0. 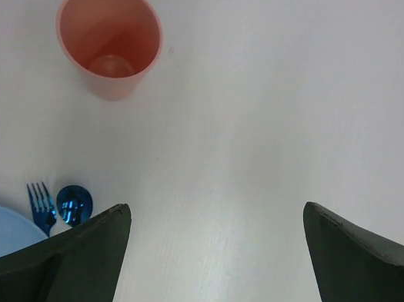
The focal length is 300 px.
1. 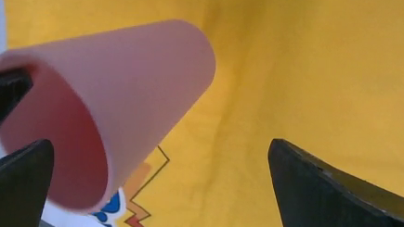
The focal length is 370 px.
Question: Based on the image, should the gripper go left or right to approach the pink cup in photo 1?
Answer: Left

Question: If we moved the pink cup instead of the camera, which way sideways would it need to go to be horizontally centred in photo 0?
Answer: Right

